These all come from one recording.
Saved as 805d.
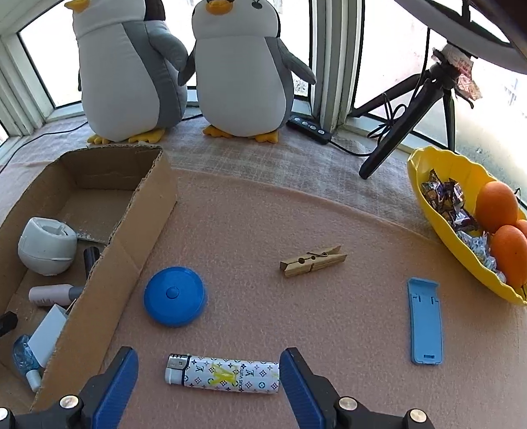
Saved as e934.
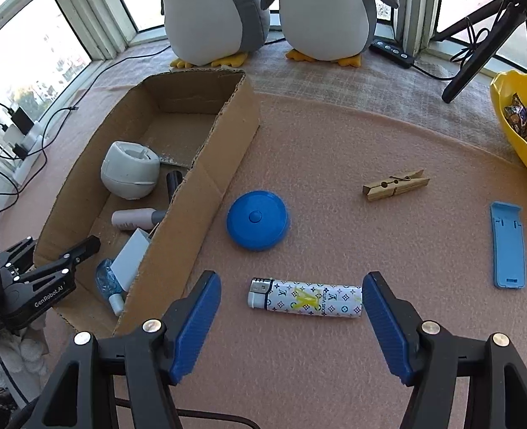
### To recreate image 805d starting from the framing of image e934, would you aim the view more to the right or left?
Right.

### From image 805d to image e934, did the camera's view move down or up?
Down.

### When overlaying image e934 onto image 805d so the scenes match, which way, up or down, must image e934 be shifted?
Down.

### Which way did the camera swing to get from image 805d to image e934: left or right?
Left.

